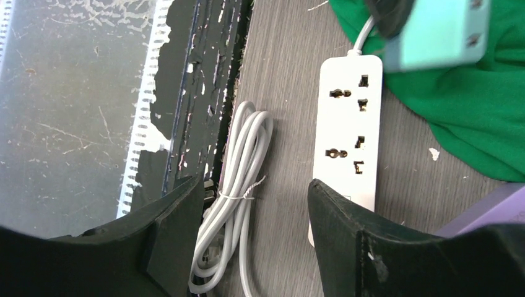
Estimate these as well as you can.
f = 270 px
<question>After giving the photo a quarter turn to the right, is the gripper below or above the teal plug?
A: above B: below</question>
<answer>A</answer>
<question>One statement says the teal plug is right of the image centre; another says it is left. Which should be rejected, the second or the first?
A: the first B: the second</question>
<answer>B</answer>
<question>Suppose a toy car drives from the purple power strip straight to the photo's left side. Does it have to cross the middle of the photo?
A: yes B: no</question>
<answer>A</answer>
<question>In the camera view, is neither 'the gripper is left of the purple power strip' nor 'the purple power strip is right of the gripper' false?
A: yes B: no</question>
<answer>A</answer>
